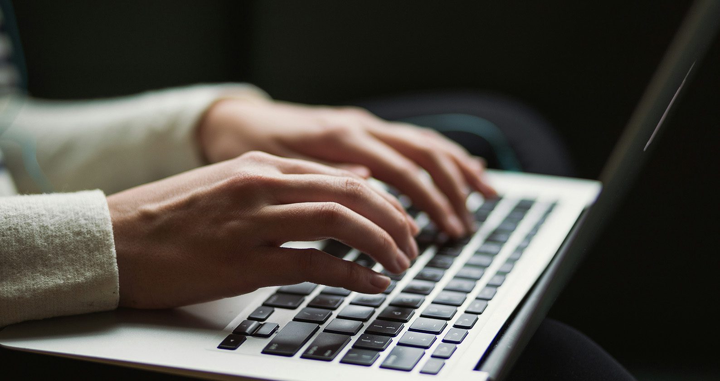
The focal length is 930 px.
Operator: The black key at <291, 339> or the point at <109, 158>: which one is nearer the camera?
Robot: black key at <291, 339>
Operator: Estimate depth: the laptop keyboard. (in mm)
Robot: 520
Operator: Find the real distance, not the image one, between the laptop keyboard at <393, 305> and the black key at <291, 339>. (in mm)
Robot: 68
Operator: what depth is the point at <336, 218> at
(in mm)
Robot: 510
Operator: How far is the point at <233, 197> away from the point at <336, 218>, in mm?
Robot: 60
